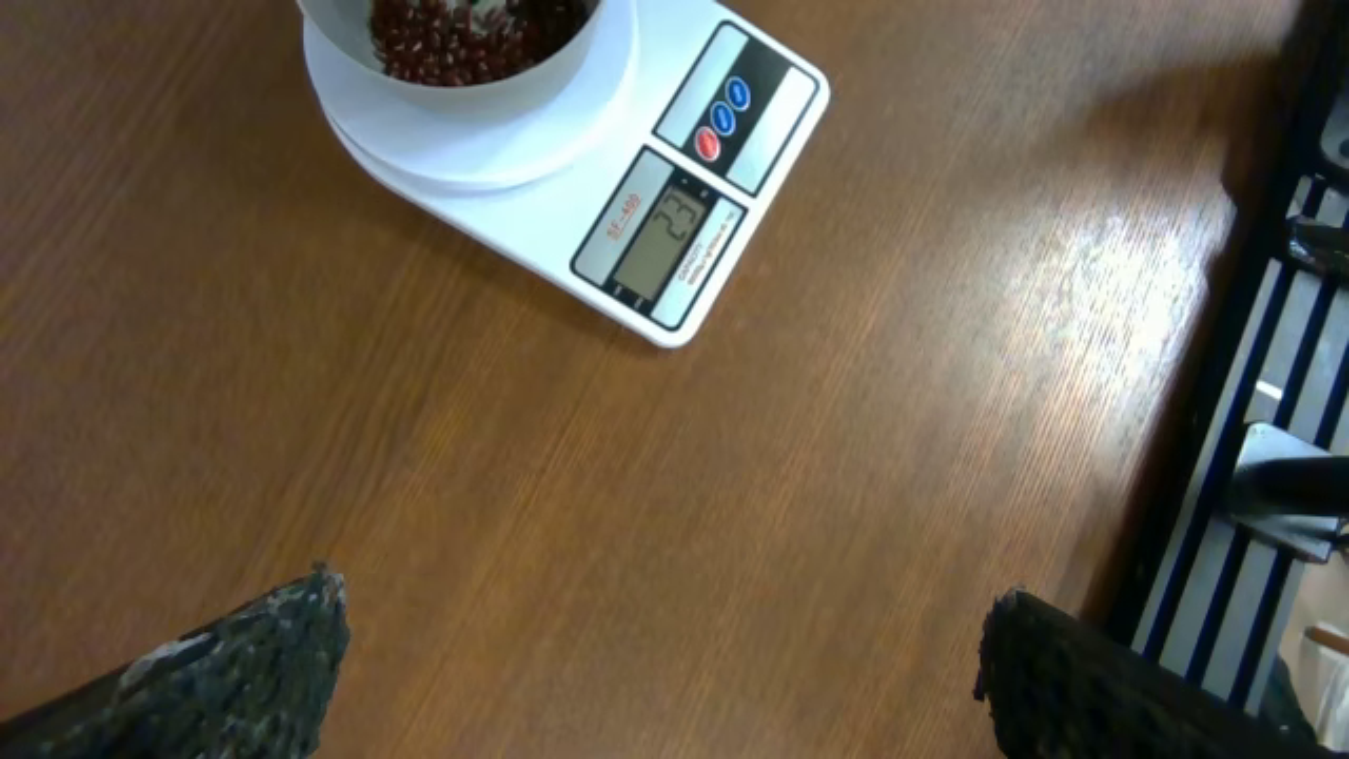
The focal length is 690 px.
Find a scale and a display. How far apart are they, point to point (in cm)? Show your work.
Scale: pixel (616, 182), depth ≈ 30.3 cm
Display: pixel (677, 213), depth ≈ 30.7 cm
Difference in the image plane ≈ 3.0 cm
Depth difference = 30.7 − 30.3 = 0.4 cm
Total distance = √(difference in the image plane² + depth difference²) = √(3.0² + 0.4²) = 3.0 cm
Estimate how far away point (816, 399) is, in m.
0.317
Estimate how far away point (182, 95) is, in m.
0.322
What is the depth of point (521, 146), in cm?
28.6
